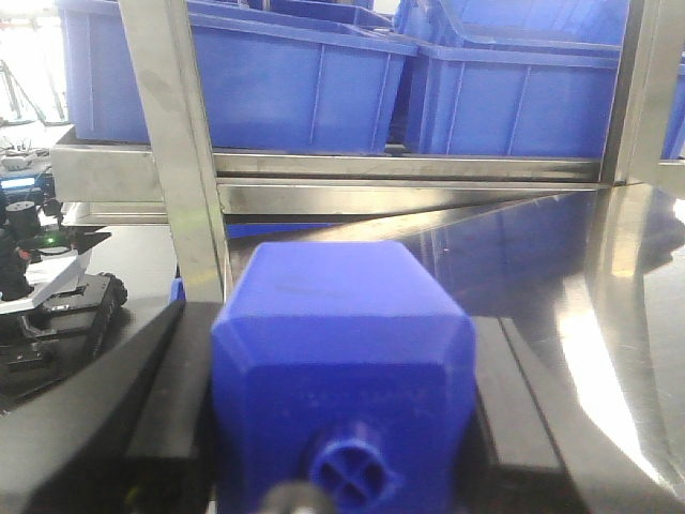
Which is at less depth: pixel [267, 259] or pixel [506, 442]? Pixel [506, 442]
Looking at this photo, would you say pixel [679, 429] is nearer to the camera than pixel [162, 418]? No
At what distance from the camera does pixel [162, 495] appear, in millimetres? 70mm
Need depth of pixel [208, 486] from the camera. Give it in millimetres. 78mm
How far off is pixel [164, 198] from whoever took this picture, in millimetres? 623mm
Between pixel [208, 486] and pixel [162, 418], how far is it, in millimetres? 13mm
